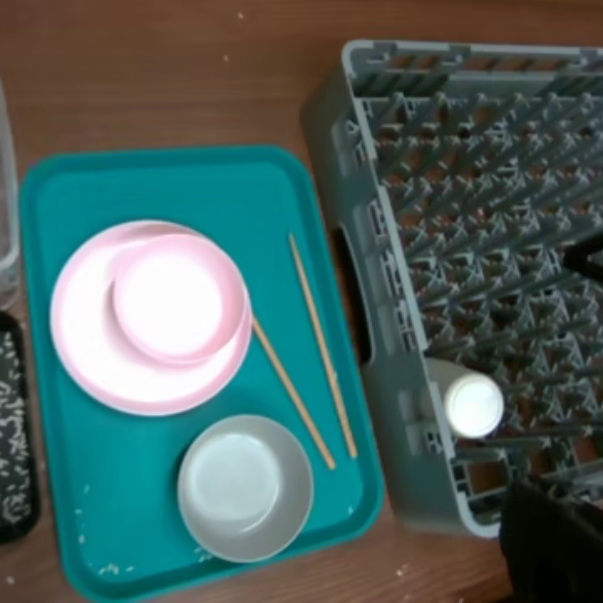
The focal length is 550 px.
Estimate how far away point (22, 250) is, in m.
0.501
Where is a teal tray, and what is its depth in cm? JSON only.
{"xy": [233, 191], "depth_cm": 58.9}
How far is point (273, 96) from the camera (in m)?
0.639
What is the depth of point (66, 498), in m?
0.462
